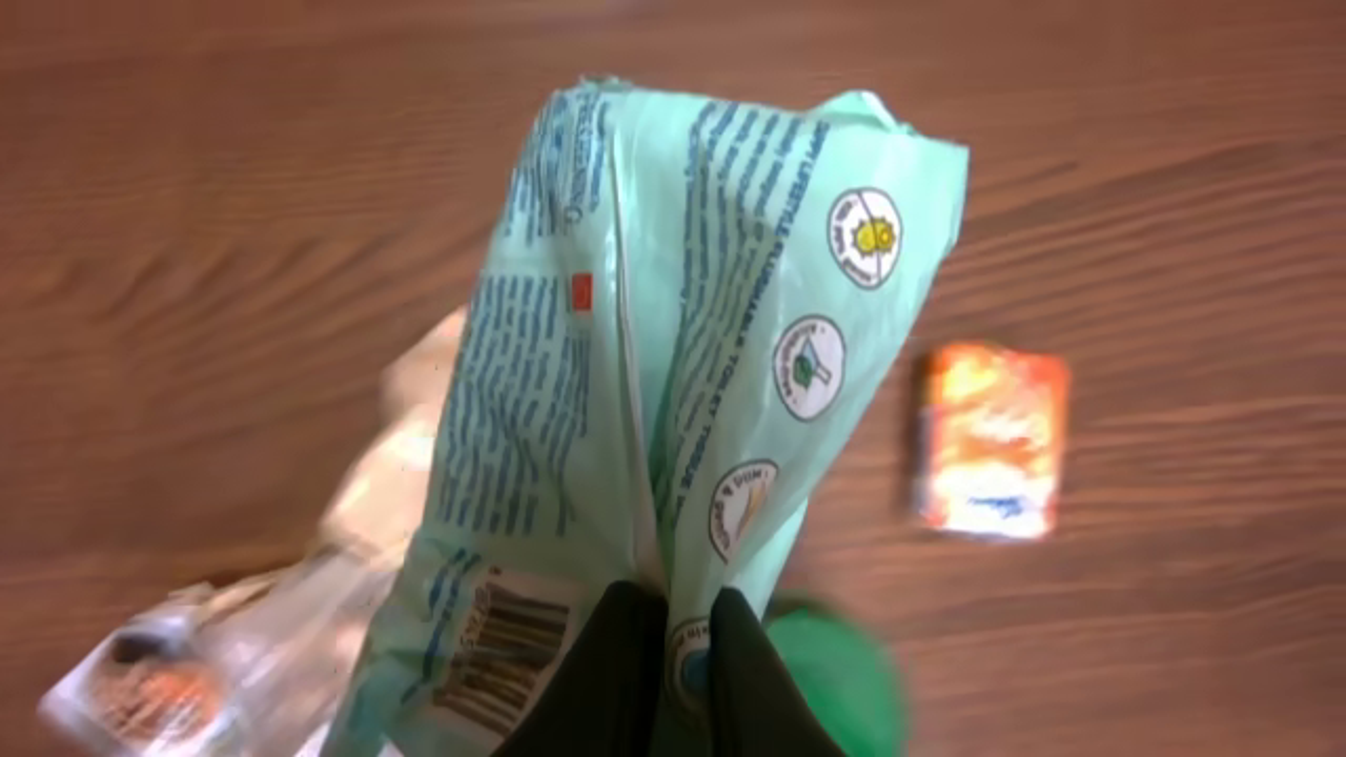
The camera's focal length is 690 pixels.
The width across the orange tissue pack at [993, 413] works out to 2.3 inches.
Seen from the camera, the orange tissue pack at [993, 413] lies at a depth of 10.8 inches.
